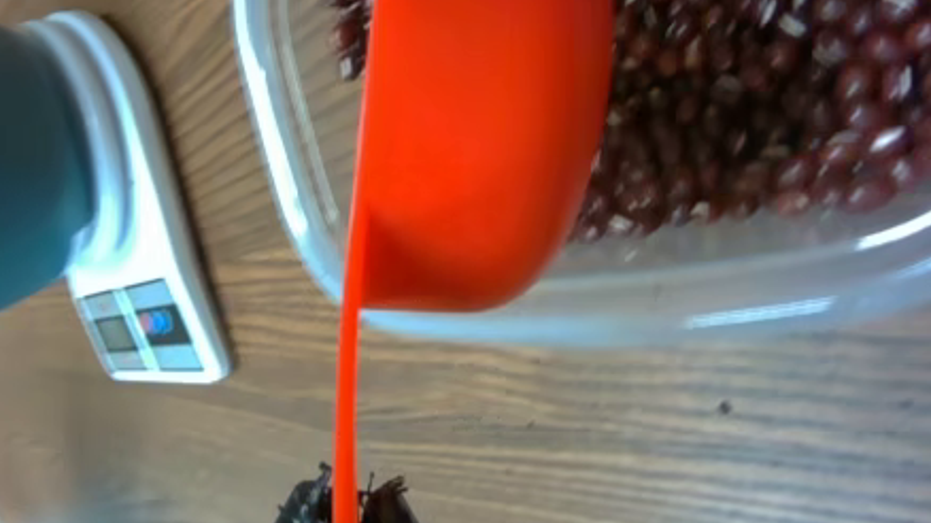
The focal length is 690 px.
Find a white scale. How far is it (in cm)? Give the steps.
Position in the image: (137, 271)
Edges: (57, 13), (167, 382)
Apparent span = √((167 - 57)² + (382 - 13)²) = 385 px
Real span ≈ 21.5 cm
Distance = focal length · real span / apparent span = 690 · 21.5 / 385 = 38.5 cm
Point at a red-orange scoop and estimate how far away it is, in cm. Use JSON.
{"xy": [494, 7], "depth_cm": 8.9}
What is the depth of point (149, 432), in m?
0.491
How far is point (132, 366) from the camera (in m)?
0.442
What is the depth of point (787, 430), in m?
0.175
